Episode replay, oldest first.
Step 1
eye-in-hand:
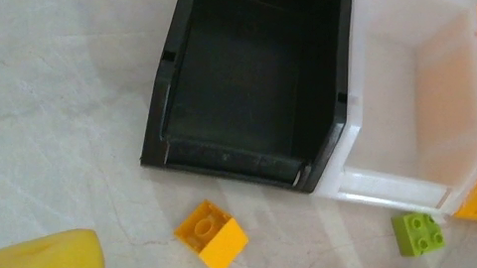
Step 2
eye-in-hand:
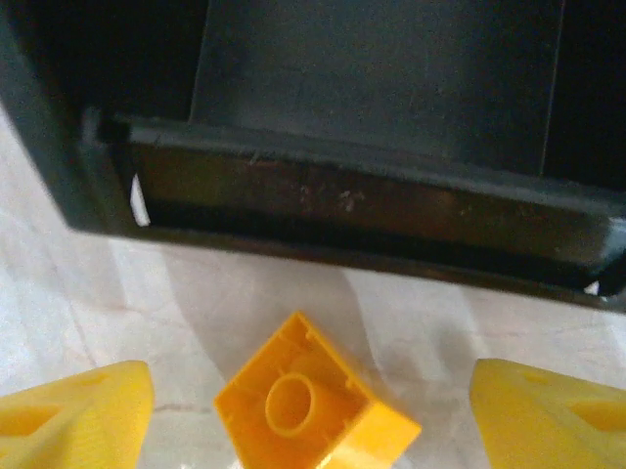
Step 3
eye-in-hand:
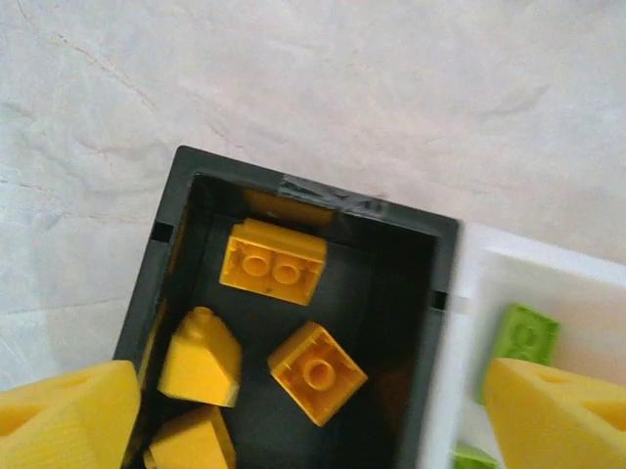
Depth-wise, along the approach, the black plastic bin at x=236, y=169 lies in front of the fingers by 8 cm.
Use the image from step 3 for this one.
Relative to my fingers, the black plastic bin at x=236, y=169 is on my left.
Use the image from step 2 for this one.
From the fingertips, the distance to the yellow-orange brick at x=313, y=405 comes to 1 cm.
